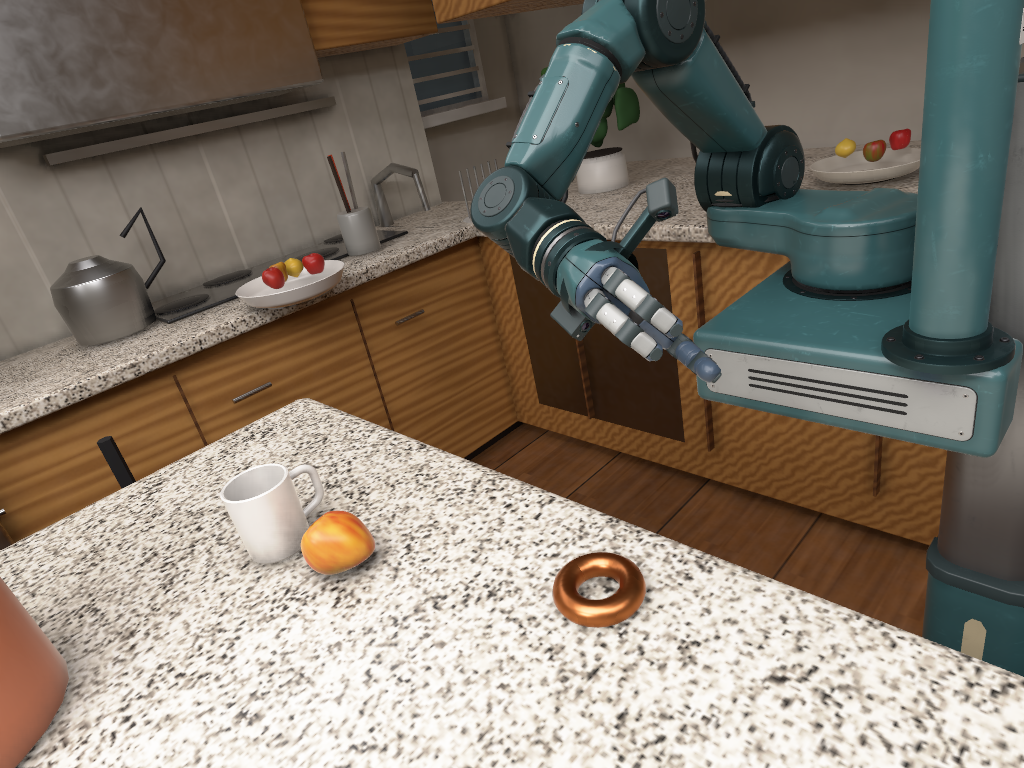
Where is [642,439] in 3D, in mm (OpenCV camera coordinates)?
(476, 202, 2375)

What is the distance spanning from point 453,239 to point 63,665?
1.879 metres

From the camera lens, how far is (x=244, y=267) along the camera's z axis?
2.407 meters

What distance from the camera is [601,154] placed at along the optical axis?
2.415m

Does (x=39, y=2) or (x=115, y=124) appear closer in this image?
(x=39, y=2)

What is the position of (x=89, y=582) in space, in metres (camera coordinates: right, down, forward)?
(-0.535, 0.251, 0.825)

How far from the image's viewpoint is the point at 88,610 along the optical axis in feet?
2.536

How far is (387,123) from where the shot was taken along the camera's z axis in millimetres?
2719

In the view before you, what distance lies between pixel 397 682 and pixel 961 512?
1.834ft

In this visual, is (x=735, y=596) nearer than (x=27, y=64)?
Yes

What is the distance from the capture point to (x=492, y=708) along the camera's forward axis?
545 mm

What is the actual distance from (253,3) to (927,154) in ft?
6.934

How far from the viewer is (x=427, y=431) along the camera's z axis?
251.5 centimetres

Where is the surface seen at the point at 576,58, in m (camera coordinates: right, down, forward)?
(0.055, -0.280, 0.559)

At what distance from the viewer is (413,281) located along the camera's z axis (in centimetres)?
234.5

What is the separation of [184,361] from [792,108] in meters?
2.372

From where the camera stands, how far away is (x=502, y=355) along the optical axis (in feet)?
8.957

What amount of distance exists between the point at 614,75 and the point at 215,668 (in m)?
0.679

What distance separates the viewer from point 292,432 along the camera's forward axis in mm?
1104

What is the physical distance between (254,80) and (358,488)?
166.8 cm

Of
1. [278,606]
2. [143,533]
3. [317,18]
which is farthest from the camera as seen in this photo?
[317,18]

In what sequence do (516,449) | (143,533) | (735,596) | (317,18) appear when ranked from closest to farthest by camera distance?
1. (735,596)
2. (143,533)
3. (317,18)
4. (516,449)

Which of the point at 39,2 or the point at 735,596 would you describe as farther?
the point at 39,2
